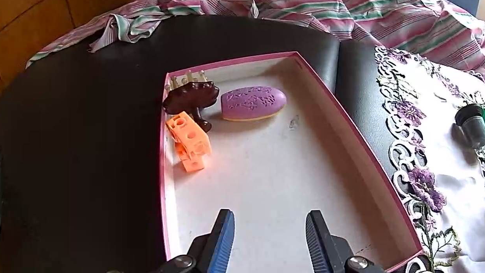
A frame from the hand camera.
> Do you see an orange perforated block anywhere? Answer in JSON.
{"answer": true}
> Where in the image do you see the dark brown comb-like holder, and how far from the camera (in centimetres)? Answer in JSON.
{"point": [192, 100], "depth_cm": 24.4}
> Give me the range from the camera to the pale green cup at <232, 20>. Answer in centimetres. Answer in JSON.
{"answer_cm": null}
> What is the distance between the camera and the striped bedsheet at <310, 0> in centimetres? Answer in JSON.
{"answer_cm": 58.2}
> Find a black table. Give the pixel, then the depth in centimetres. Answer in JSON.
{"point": [75, 121], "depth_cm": 28.2}
